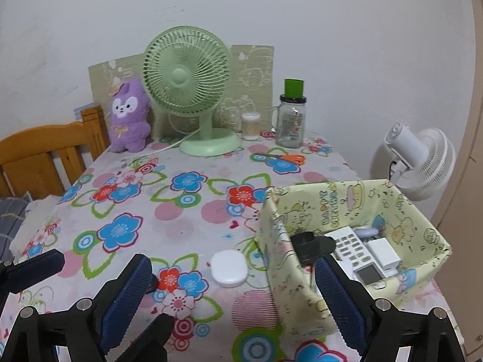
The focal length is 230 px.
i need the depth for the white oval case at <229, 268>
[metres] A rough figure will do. 0.27 m
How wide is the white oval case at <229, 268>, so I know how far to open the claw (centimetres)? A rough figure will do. 5 cm
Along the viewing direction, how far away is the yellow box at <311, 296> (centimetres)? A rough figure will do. 15 cm
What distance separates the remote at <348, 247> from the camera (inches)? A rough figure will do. 10 in
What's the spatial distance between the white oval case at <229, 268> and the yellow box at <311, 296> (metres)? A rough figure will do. 0.14 m
